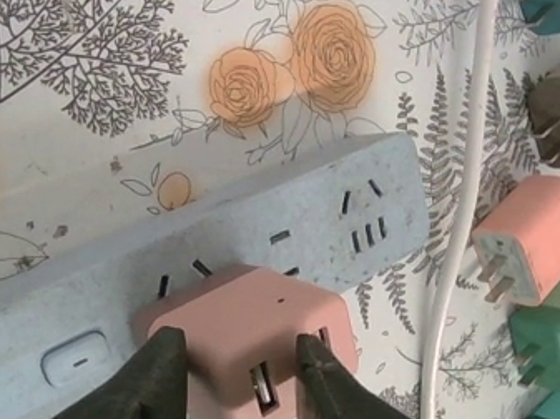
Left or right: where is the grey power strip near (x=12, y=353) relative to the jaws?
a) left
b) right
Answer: a
